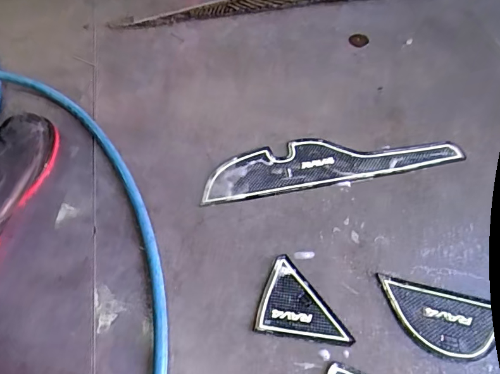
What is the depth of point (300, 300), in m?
0.419
